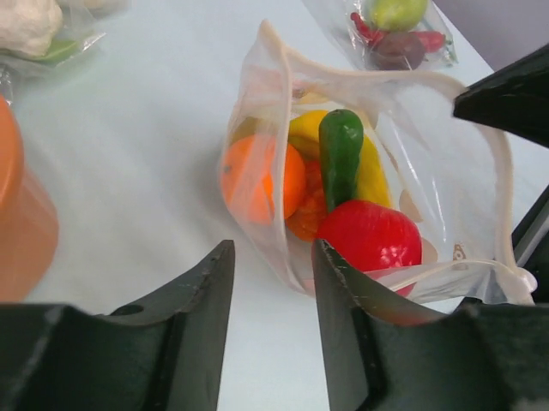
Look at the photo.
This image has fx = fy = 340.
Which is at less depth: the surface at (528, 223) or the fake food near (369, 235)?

fake food near (369, 235)

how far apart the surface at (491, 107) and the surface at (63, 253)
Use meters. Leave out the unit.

0.341

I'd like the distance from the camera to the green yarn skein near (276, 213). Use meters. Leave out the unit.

no green yarn skein in this image

